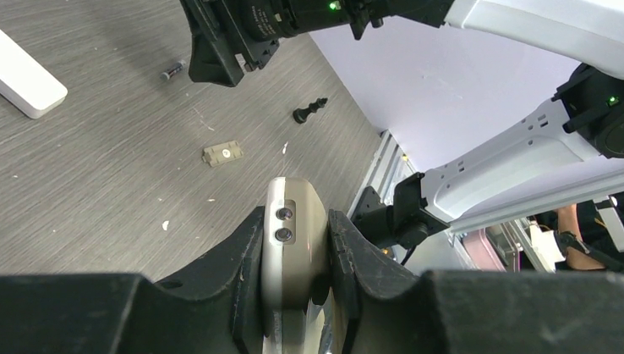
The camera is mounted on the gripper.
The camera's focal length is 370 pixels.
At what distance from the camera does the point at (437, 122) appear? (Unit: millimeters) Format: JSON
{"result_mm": 780}

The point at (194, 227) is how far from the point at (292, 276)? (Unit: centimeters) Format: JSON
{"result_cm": 31.4}

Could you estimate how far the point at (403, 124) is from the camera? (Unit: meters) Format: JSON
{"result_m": 0.810}

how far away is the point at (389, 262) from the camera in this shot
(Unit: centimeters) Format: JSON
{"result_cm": 9.0}

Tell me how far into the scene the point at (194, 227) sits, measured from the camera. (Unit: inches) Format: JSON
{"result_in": 15.5}

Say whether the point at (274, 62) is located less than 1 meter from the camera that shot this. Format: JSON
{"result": true}

